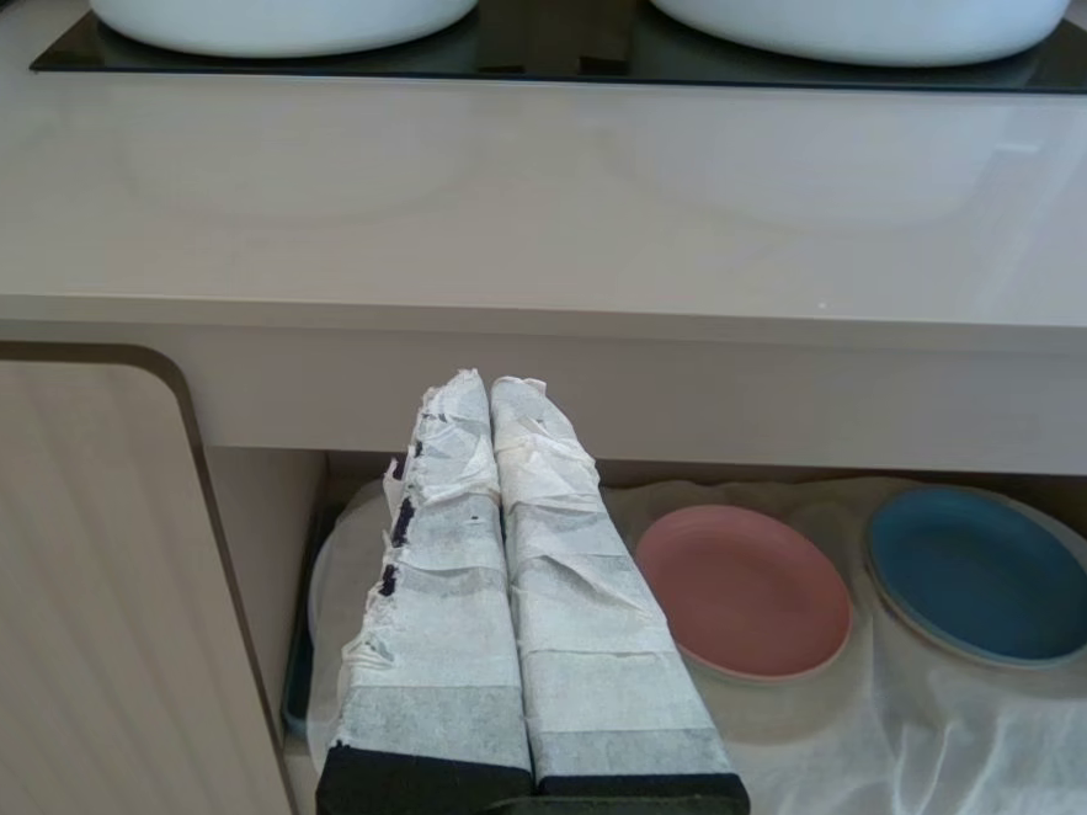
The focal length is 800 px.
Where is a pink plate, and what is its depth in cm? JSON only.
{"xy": [745, 592], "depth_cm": 76.0}
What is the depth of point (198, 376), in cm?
40.3
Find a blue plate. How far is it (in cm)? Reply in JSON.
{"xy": [979, 574], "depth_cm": 76.2}
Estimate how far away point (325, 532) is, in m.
0.844
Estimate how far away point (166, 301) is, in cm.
36.1
